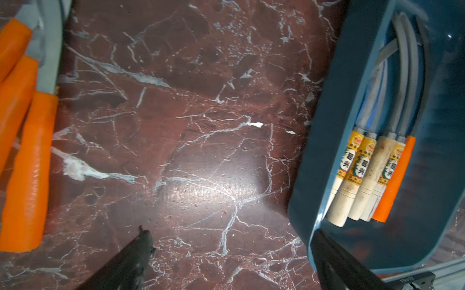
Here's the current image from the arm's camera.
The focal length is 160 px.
Input: Which answer, right or left, is the mistaken side of the gripper where the orange handle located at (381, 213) sits in the camera view?
Output: Left.
Input: To keep the part of the dark teal storage box located at (391, 247) in the shot while discarding one half, left or right, which half goes?
Output: Left.
Input: With col = int(2 * x / width), which index would the orange handle get, column 0 or column 1?
Output: Column 1.
